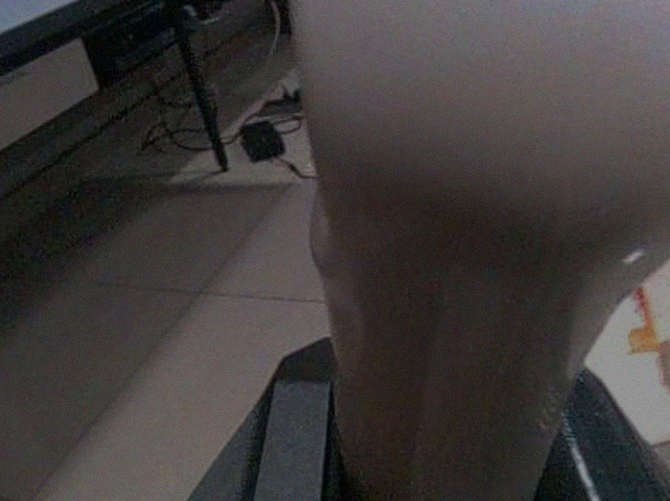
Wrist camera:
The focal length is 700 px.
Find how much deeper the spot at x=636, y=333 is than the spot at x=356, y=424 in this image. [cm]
53 cm

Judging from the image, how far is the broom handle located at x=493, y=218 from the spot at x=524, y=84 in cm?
1 cm

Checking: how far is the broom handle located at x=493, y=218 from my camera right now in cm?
5 cm

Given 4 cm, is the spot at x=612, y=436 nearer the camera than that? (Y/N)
N

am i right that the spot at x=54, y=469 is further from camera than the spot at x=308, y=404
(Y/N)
Y

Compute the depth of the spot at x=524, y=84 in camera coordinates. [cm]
5 cm

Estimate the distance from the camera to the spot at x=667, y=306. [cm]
59 cm

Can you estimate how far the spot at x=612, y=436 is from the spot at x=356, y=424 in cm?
3 cm

